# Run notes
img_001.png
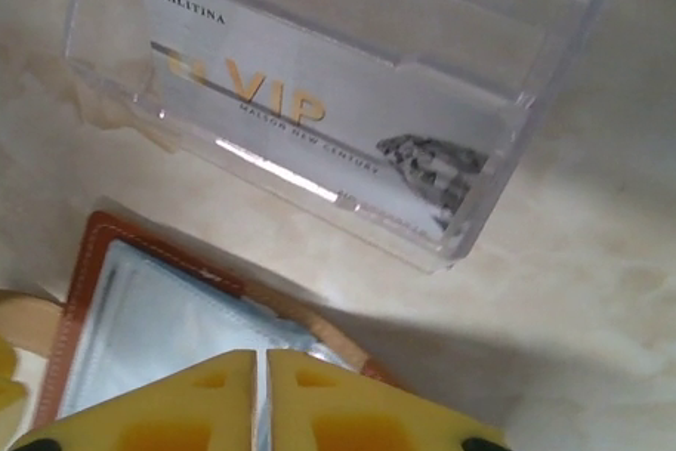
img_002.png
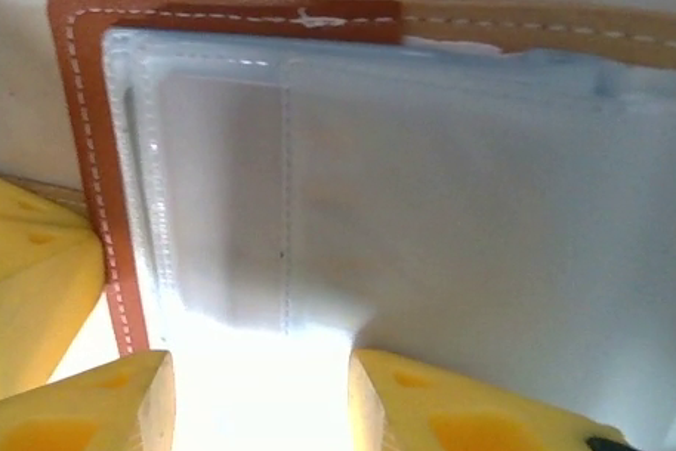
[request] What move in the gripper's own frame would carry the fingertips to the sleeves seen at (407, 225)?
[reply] 1.9 centimetres to the right, 3.0 centimetres up, 0.2 centimetres back
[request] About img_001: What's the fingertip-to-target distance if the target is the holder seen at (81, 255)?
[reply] approx. 11.8 centimetres
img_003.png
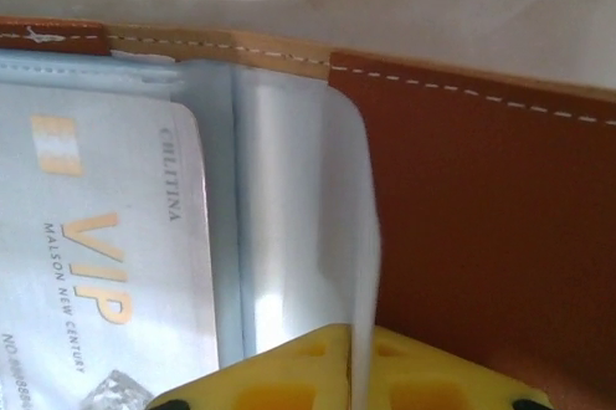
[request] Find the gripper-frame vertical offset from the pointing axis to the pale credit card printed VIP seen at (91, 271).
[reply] 1.1 centimetres up
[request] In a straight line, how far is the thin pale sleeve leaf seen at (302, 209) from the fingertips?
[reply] approx. 2.8 centimetres
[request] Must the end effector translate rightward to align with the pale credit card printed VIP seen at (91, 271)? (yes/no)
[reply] no
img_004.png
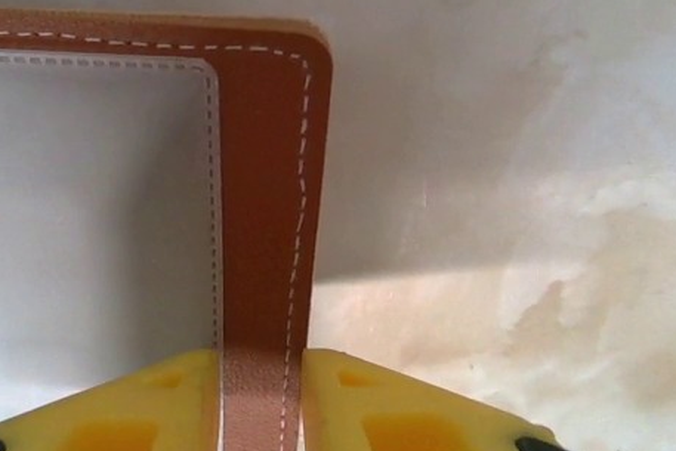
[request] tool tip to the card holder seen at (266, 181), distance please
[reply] approx. 3.2 centimetres
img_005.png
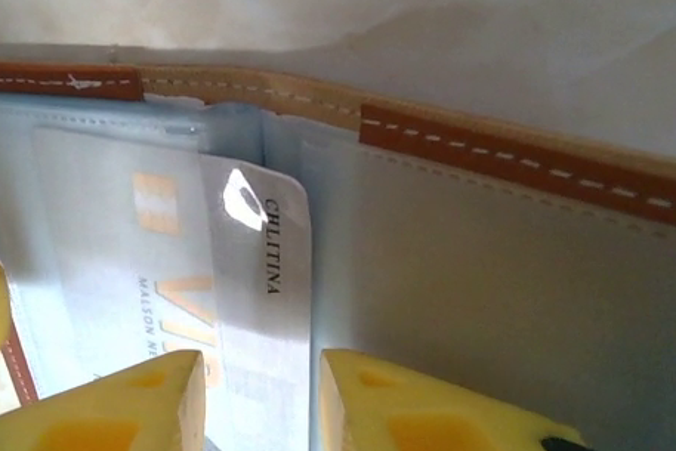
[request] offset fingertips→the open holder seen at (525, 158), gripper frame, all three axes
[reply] 3.5 centimetres to the right, 3.8 centimetres up, 0.1 centimetres forward
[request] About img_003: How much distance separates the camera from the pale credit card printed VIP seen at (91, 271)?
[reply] approx. 9.7 centimetres
